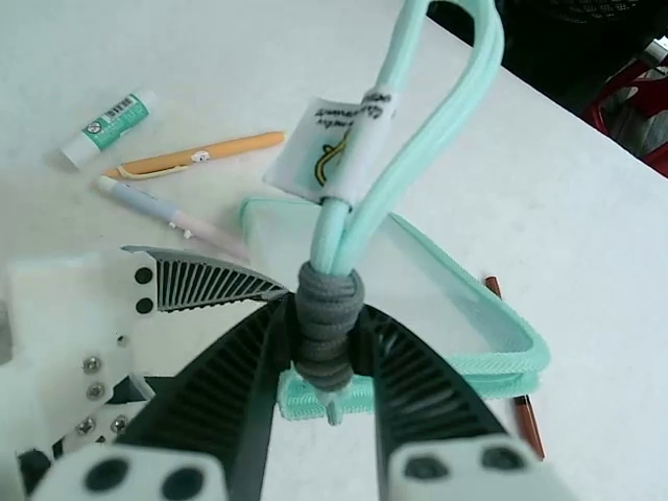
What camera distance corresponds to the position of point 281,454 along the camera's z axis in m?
0.328

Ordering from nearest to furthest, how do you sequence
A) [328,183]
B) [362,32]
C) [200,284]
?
[328,183]
[200,284]
[362,32]

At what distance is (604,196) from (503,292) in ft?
0.539

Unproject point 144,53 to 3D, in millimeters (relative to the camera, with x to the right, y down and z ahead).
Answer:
(-170, -167, 401)

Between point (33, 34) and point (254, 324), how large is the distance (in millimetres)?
404

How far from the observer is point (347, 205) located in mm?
113

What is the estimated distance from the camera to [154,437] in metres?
0.080

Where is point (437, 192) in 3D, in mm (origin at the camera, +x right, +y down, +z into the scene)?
(84, -53, 429)

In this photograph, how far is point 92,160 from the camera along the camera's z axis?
14.20 inches

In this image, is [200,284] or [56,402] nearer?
[56,402]

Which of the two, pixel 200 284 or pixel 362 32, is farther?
pixel 362 32

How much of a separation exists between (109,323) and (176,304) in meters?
0.031

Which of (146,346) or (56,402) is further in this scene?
(146,346)

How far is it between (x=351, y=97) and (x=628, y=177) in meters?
0.301

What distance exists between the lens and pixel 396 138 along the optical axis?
1.433ft

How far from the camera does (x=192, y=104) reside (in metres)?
0.396

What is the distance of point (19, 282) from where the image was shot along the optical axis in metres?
0.134

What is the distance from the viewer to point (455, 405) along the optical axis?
0.301 feet

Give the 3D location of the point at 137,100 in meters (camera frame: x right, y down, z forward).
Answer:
(-0.167, -0.121, 0.379)

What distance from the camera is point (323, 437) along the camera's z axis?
33.8 centimetres

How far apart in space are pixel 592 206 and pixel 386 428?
454 millimetres

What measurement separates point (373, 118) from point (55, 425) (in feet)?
0.408

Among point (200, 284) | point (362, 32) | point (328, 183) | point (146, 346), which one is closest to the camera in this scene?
point (328, 183)
